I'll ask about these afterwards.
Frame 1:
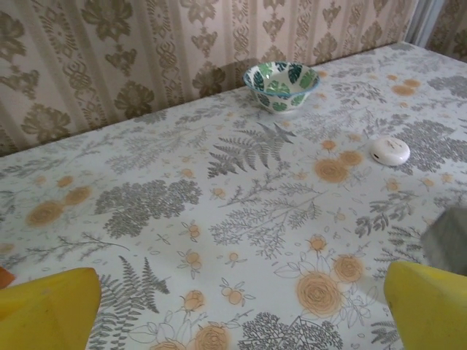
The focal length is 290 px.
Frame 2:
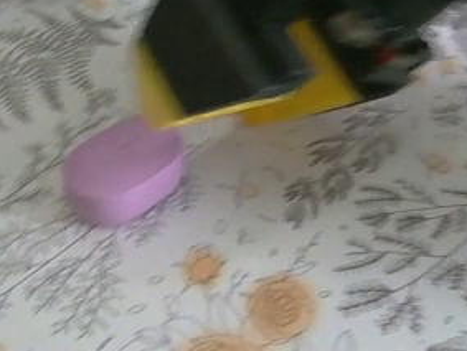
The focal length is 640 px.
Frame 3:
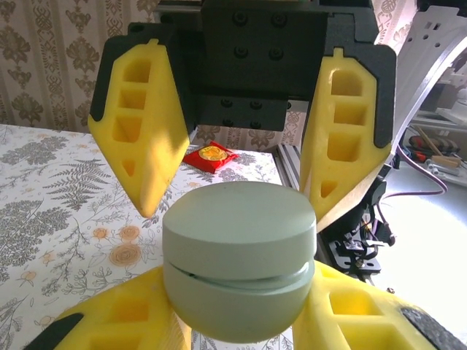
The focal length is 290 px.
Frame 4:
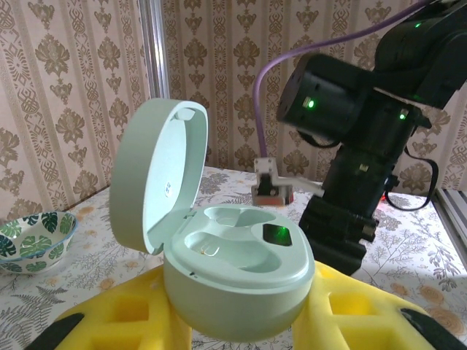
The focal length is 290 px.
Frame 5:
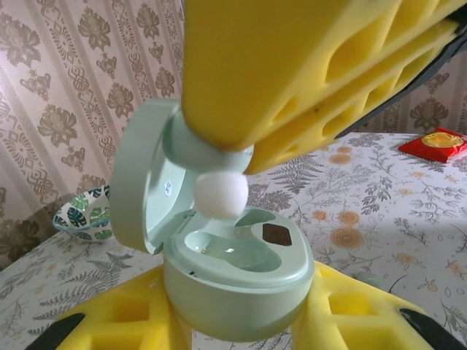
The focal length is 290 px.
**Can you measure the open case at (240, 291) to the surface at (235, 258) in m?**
Best guess: 0.016 metres.

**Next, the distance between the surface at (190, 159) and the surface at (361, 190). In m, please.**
It's about 0.434 metres.

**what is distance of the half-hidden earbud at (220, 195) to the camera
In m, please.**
It's about 0.062 metres away.

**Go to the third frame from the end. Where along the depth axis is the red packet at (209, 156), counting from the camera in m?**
I'd say 0.599 metres.

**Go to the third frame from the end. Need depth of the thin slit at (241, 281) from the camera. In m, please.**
The depth is 0.061 metres.

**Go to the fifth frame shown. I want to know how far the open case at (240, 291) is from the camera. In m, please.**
The camera is 0.057 metres from the open case at (240, 291).

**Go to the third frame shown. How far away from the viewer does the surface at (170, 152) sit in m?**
Somewhere near 0.126 metres.

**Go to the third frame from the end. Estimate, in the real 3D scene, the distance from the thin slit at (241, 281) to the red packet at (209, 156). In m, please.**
~0.545 metres

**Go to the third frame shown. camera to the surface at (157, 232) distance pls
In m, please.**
Close to 0.416 metres.

